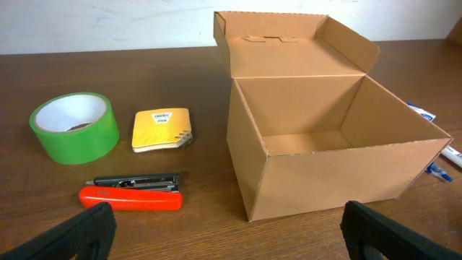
Prompt: In this gripper-camera view, which is closer to the fingertips: the tape roll at (x=73, y=123) or the yellow spiral notebook at (x=162, y=125)?
Response: yellow spiral notebook

Prompt: In this frame, does nudging the gripper right put more distance between it and the orange handle at (x=127, y=199)? (yes/no)
Response: Yes

Prompt: Picture-wise, does getting the tape roll at (x=73, y=123) to the orange handle at (x=127, y=199) require moving it down or up?
Response: down

Prompt: Moving the gripper 200 millimeters ahead, are its fingertips carried past the orange handle at (x=127, y=199)? (yes/no)
Response: Yes

